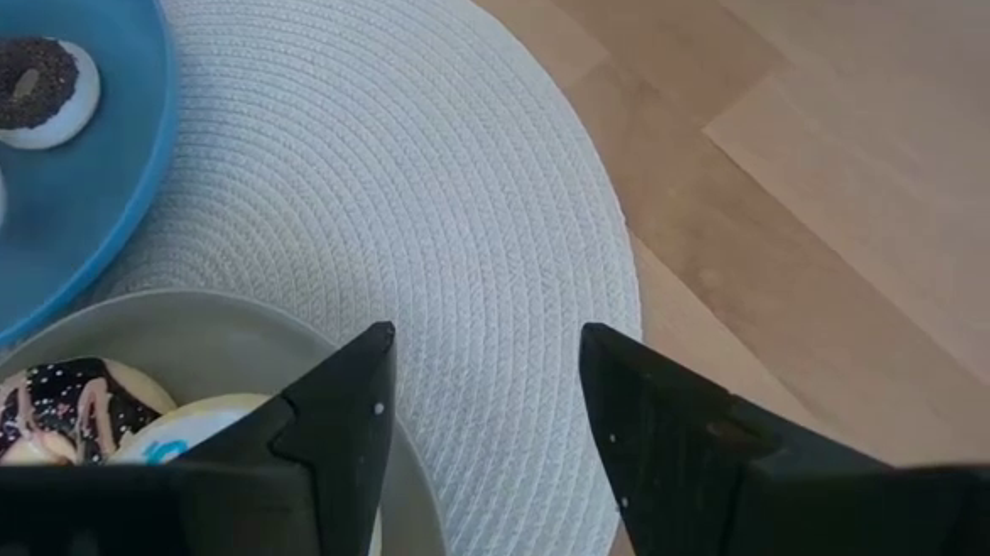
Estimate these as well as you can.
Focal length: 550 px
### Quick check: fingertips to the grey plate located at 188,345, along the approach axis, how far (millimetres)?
roughly 81 millimetres

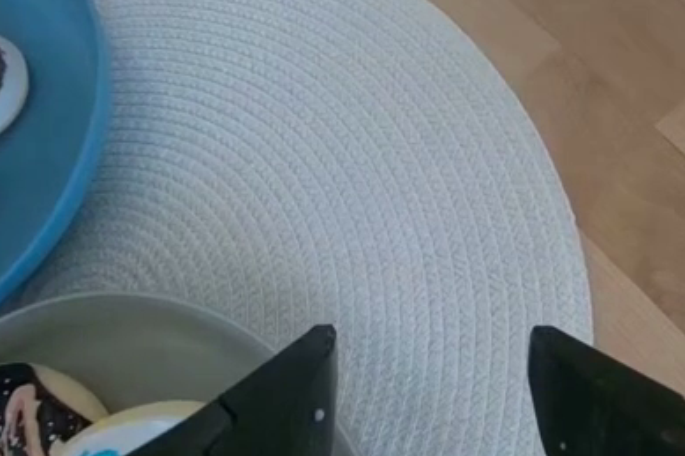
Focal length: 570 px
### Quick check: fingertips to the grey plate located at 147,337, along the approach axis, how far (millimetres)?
roughly 82 millimetres

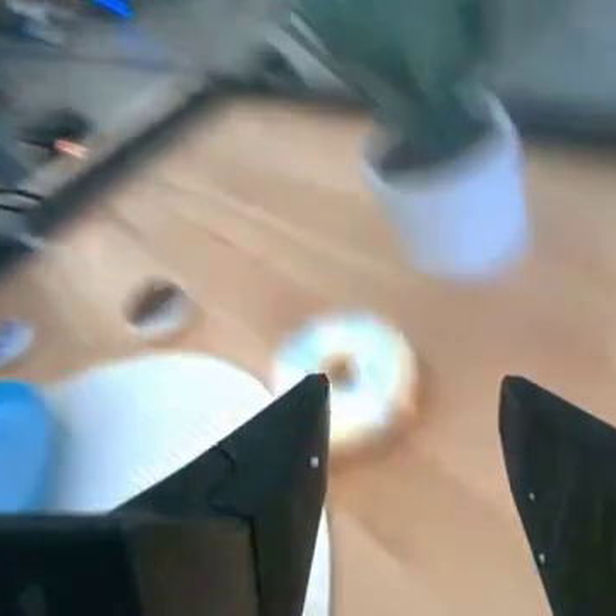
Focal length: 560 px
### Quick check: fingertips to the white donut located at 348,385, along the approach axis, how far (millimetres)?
roughly 159 millimetres

